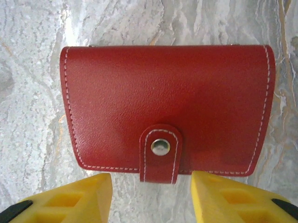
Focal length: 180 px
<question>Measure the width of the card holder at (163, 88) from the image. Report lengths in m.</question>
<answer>0.103 m</answer>
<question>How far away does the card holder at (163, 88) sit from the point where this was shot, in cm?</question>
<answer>8.7 cm</answer>
